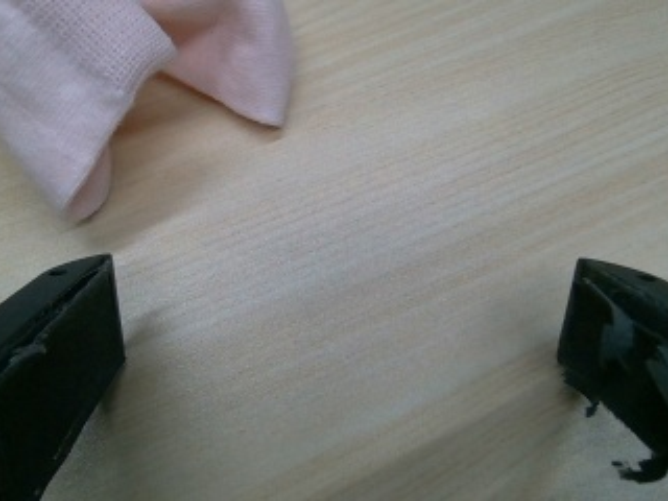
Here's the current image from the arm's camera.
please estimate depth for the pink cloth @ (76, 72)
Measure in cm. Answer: Approximately 8.7 cm
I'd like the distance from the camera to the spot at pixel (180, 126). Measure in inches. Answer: Approximately 4.8 in
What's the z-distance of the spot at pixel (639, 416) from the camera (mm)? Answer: Approximately 71 mm
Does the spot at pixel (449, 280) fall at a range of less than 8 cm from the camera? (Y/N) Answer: N
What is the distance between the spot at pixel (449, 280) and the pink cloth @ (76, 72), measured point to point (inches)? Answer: Approximately 3.6 in
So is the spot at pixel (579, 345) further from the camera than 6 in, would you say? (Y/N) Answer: N
